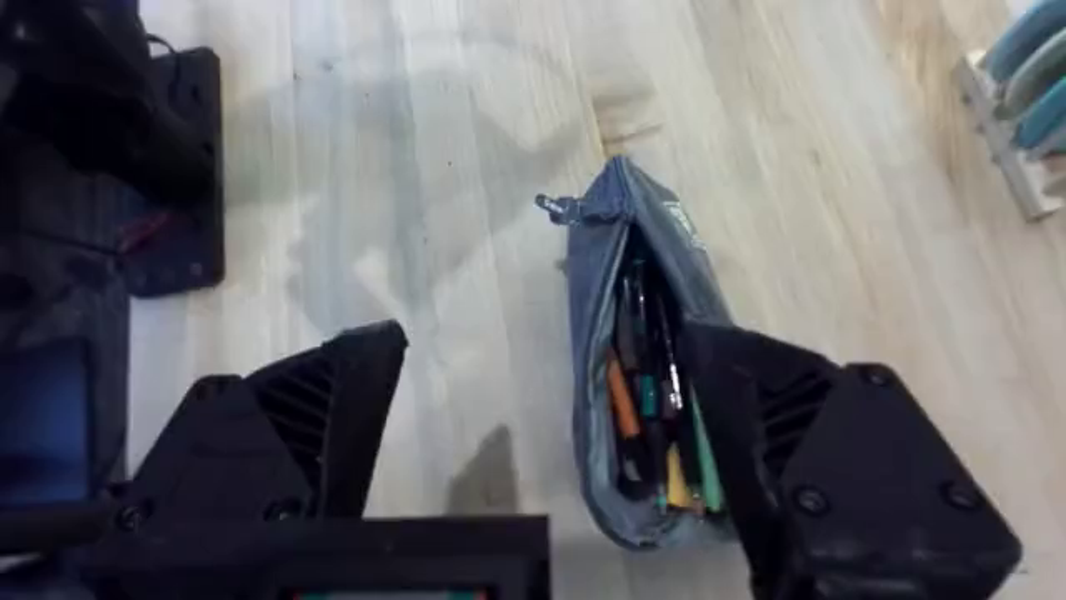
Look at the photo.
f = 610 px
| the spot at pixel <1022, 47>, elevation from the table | 2.3 inches |
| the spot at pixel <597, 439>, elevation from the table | 3.4 inches |
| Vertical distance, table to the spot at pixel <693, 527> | 1.3 inches |
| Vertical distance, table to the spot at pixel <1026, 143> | 1.0 inches |
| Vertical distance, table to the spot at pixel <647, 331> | 1.9 inches |
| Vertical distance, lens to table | 15.8 inches |
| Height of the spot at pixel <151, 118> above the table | 3.4 inches |
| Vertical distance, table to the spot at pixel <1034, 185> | 0.6 inches |
